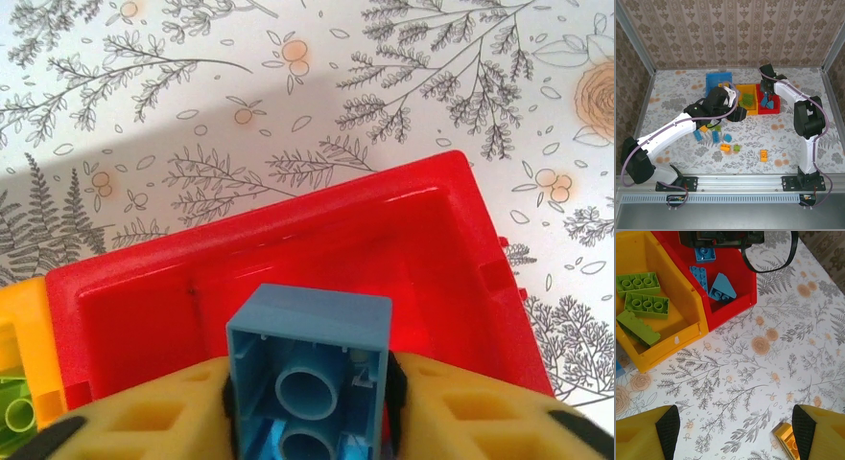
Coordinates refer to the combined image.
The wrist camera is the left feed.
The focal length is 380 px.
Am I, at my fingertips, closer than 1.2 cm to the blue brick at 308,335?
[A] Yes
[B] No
B
